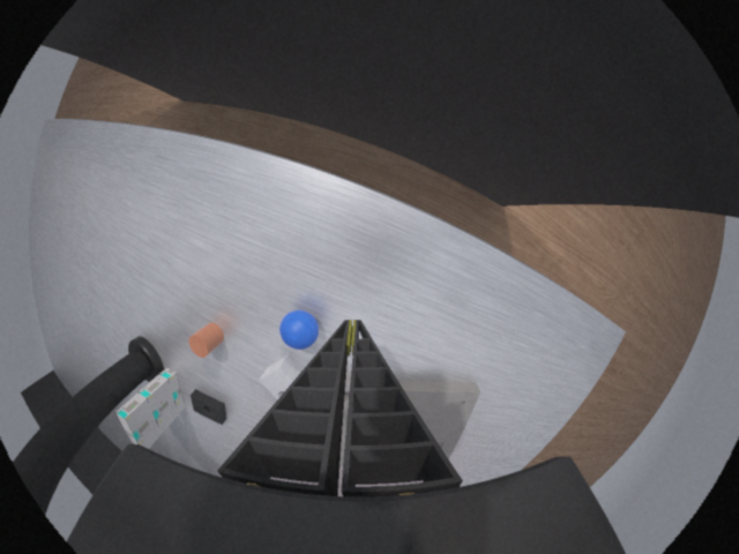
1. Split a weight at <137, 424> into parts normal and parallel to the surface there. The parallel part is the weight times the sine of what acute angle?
90 degrees
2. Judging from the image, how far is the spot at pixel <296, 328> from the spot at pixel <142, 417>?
30.9 centimeters
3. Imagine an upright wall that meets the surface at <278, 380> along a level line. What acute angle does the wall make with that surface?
89 degrees
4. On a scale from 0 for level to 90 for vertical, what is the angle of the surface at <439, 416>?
0 degrees
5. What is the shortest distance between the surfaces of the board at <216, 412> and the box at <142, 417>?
3.9 centimeters
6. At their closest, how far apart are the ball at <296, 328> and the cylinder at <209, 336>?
10.1 centimeters
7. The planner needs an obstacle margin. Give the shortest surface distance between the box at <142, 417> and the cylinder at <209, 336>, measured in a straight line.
13.2 centimeters
